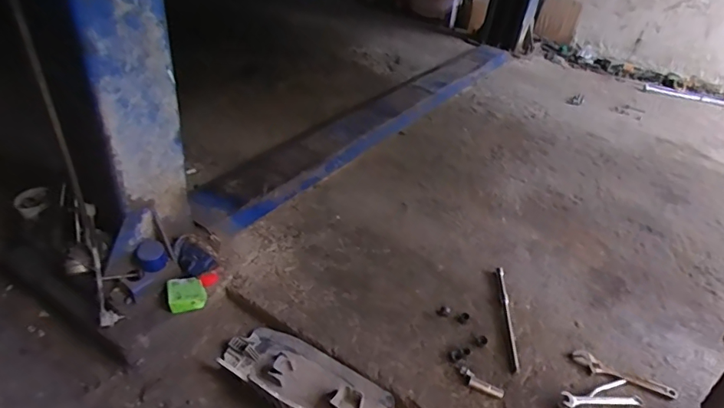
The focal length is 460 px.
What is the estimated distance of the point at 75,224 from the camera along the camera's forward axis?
1.231 metres

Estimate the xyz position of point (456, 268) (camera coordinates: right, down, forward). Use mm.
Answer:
(300, 203, 1462)

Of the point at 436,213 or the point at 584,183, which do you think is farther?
the point at 584,183

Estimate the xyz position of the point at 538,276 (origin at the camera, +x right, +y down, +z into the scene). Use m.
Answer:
(0.564, 0.232, 1.480)

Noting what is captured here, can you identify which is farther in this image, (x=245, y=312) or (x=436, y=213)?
(x=436, y=213)

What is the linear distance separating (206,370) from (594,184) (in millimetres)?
1733

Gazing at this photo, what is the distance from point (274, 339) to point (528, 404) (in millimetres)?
635

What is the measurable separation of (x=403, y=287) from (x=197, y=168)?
965 millimetres

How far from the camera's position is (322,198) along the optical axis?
1.738 m

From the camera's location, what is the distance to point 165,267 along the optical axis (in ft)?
3.928

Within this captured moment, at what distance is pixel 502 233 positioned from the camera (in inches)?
65.02

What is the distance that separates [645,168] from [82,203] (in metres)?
2.306

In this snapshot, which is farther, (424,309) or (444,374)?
(424,309)

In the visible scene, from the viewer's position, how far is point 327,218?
1.632m

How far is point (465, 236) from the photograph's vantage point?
5.203 feet

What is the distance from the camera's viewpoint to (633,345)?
1277 millimetres

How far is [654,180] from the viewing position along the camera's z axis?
2.112m

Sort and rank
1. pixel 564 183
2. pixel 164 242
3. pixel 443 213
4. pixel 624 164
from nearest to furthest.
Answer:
pixel 164 242 < pixel 443 213 < pixel 564 183 < pixel 624 164

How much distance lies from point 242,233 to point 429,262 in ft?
1.967

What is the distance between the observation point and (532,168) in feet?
6.832

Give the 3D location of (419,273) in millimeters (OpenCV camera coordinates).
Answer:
(175, 213, 1415)

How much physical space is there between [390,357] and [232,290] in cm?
47.5

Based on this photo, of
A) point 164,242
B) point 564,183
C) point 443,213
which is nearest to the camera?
point 164,242
